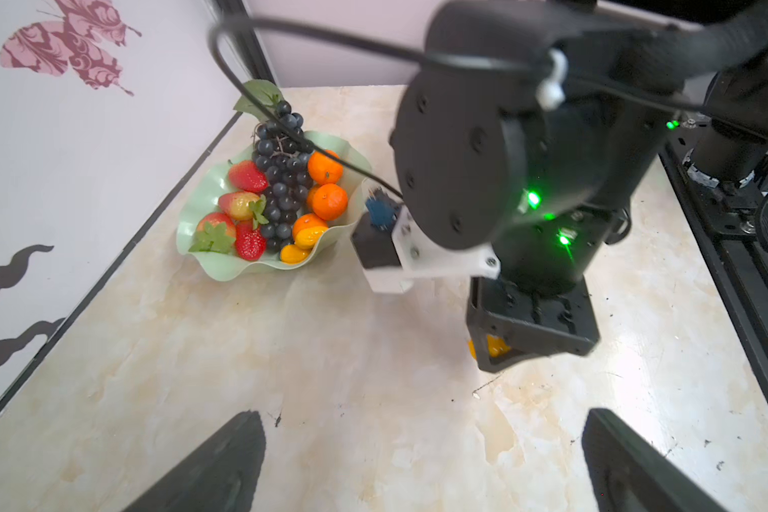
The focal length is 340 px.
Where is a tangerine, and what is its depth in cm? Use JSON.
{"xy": [328, 205], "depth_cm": 40.2}
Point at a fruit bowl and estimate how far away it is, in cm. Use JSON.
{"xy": [224, 266], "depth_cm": 35.9}
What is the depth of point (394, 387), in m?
0.313
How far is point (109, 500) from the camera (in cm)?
28.1
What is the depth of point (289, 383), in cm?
32.5
